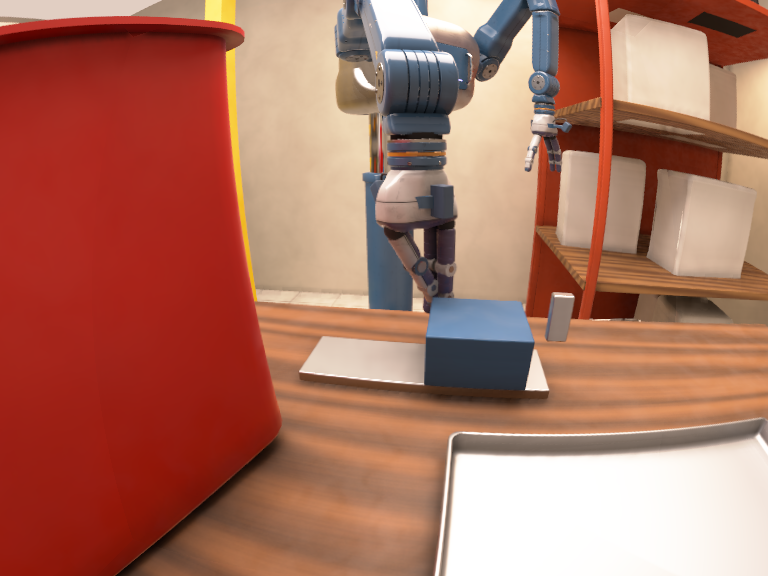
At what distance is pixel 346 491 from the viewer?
250 mm

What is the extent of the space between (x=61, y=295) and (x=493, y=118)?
2.165m

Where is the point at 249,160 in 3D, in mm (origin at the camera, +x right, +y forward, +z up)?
(-894, 2264, 848)

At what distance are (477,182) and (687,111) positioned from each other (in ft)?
4.415

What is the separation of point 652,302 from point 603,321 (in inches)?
46.43

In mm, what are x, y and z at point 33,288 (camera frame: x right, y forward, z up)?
(-154, 112, 0)

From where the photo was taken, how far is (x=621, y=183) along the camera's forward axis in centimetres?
110.5

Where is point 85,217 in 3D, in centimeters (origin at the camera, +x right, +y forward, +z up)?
(-13.7, 13.0, 3.2)

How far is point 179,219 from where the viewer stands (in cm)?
17.8

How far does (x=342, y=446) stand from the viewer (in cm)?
29.5

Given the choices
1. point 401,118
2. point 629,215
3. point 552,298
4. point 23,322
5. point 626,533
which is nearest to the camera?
point 23,322

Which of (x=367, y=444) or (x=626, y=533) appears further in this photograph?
(x=367, y=444)

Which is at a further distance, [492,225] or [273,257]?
[273,257]

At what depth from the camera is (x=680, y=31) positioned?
0.679 m

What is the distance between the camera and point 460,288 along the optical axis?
2.329m

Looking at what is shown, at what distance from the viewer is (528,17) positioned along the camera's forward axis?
0.822 metres

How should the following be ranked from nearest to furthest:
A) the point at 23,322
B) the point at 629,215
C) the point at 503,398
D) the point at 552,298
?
the point at 23,322 < the point at 552,298 < the point at 503,398 < the point at 629,215

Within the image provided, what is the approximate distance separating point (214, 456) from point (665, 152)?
1.940 meters

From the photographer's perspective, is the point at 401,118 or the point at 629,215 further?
the point at 629,215

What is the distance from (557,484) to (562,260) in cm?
106.0

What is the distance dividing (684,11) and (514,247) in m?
1.626

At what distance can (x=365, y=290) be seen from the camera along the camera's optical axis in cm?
246.0

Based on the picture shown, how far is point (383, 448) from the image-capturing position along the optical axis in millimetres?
292
